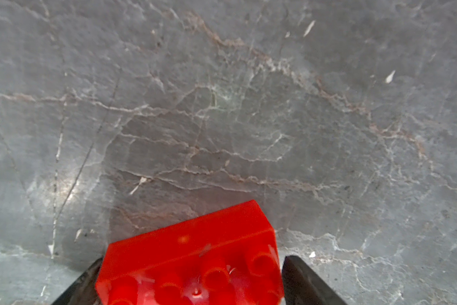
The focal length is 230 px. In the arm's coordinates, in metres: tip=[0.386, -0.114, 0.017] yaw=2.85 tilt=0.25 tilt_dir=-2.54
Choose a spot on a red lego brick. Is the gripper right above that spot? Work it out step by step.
Red lego brick: at (187, 244)
Spot straight below the gripper: (198, 276)
Error right in the picture ≈ -0.006 m
Error up in the picture ≈ 0.022 m
Picture right, in the arm's axes = (cos(yaw), sin(yaw)) = (cos(2.85), sin(2.85)) = (-0.958, 0.287)
Picture up, in the arm's axes = (-sin(yaw), cos(yaw)) = (-0.287, -0.958)
Move = error right · picture right + error up · picture up = -0.006 · (-0.958, 0.287) + 0.022 · (-0.287, -0.958) = (-0.001, -0.023) m
Goal = tip + move = (0.386, -0.114) + (-0.001, -0.023) = (0.385, -0.137) m
Distance to move = √((-0.001)² + (-0.023)²) = 0.023 m
Lined up (within 0.02 m)? 0.023 ≥ 0.02, so no
